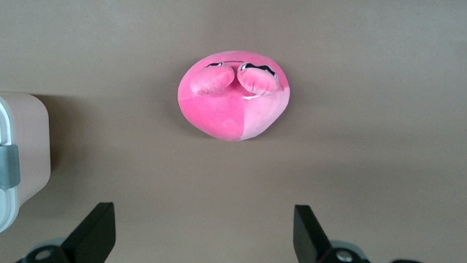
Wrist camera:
how far ahead along the gripper direction is the box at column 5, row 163
Round it. Answer in a sentence.
=> Only counting the approach direction, the box is forward of the fingertip plane by 28 centimeters.
Sideways distance, fingertips to the box? Round it. Answer in a sentence.
=> The left/right gap between the gripper fingers and the box measures 32 centimeters to the left.
